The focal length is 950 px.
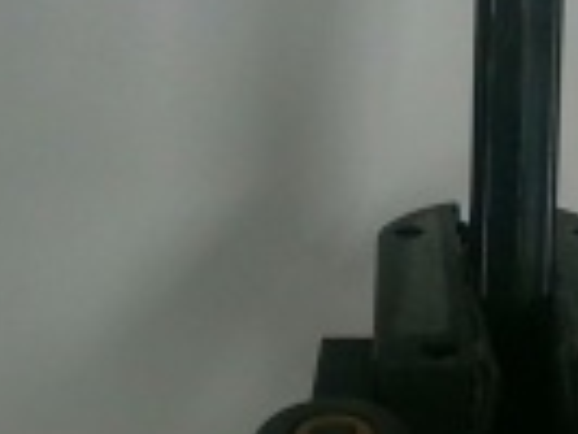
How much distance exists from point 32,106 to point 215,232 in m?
0.04

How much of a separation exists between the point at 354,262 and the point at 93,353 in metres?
0.06

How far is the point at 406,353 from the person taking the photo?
0.264 feet

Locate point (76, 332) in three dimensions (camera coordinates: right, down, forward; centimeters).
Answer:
(-4.3, 2.4, 20.1)

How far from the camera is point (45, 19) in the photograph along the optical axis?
0.20m

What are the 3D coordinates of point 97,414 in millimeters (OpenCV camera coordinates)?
(-39, 42, 202)

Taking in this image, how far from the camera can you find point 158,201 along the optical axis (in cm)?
19.7

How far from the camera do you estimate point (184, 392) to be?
0.20 m

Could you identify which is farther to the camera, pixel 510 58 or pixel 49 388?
pixel 49 388

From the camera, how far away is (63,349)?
201 millimetres

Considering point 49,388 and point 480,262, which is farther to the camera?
point 49,388

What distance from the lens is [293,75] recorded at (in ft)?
0.63

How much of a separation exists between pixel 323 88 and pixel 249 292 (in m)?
0.04

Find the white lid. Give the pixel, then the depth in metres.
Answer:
(132, 128), 0.196 metres

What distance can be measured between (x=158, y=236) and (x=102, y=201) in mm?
13

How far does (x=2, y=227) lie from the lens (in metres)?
0.20

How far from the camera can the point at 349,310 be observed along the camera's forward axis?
0.19 meters
